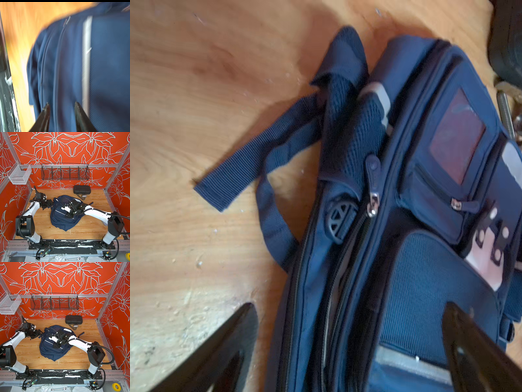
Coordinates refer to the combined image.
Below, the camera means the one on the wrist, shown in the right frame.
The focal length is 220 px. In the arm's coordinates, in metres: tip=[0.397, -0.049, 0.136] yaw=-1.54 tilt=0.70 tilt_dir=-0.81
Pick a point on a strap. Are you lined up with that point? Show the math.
Strap: pixel (247, 170)
Going straight down, the gripper lands at: (276, 250)
Offset right in the image ~ -0.022 m
Offset up in the image ~ 0.064 m
Image right, in the arm's axes = (cos(yaw), sin(yaw)) = (cos(-1.54), sin(-1.54)) = (0.031, -1.000)
Image up, in the arm's axes = (-sin(yaw), cos(yaw)) = (1.000, 0.031)
Move = offset right * image right + offset up * image up = -0.022 * (0.031, -1.000) + 0.064 * (1.000, 0.031) = (0.063, 0.024) m
New position = tip + move = (0.397, -0.049) + (0.063, 0.024) = (0.460, -0.025) m
Distance to move = sqrt(0.063**2 + 0.024**2) = 0.067 m
Lined up (within 0.02 m)? 0.067 >= 0.02, so no
